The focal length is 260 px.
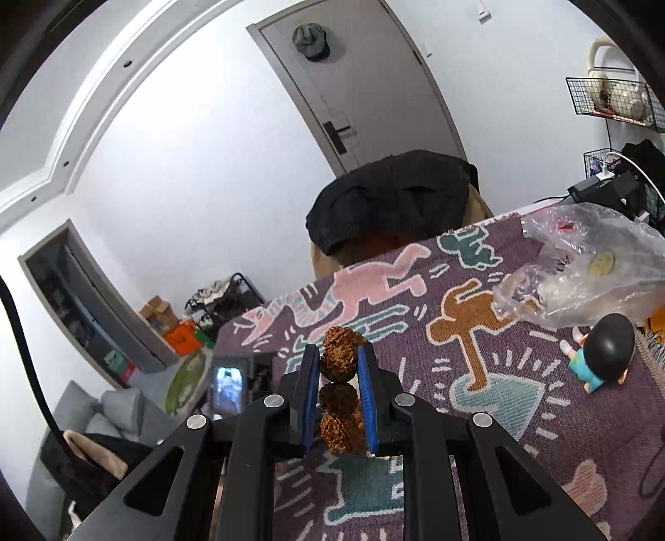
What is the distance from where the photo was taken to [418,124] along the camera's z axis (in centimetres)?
136.2

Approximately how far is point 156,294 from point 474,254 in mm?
2770

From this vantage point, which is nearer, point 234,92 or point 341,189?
point 341,189

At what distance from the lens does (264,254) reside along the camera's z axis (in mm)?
1931

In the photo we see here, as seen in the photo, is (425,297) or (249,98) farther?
(249,98)

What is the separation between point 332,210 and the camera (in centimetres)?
70.2

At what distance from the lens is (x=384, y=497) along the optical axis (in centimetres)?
19.8

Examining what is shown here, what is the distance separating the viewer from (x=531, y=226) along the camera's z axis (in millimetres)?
292

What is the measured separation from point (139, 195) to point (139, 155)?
0.36m

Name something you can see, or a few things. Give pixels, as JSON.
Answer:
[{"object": "crumpled clear plastic bag", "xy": [582, 271]}, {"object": "small figurine", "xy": [602, 354]}]

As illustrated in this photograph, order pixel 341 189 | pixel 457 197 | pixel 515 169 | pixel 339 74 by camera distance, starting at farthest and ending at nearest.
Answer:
pixel 339 74 > pixel 515 169 > pixel 341 189 > pixel 457 197

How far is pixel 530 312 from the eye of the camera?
0.24m

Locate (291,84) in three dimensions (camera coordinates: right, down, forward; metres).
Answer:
(-0.283, -1.270, 1.228)

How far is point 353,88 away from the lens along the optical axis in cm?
124.8

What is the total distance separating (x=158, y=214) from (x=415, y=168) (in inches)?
81.13

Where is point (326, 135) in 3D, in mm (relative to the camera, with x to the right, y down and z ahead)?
(-66, -958, 1432)

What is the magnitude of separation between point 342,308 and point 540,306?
1.168 feet

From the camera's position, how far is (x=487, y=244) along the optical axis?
1.375ft
